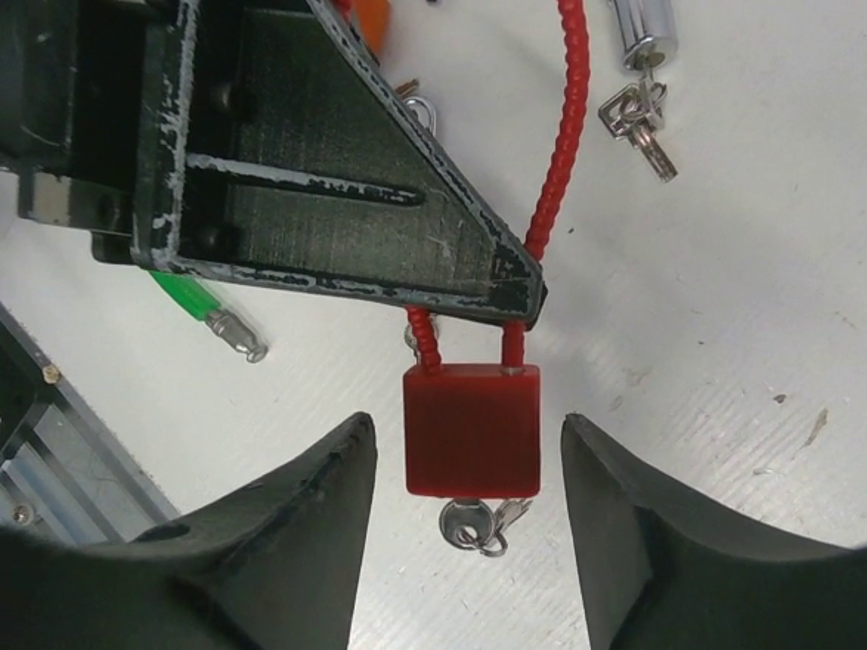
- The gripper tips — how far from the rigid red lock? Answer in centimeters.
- 1.6 cm
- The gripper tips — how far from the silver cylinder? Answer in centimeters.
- 16.2 cm
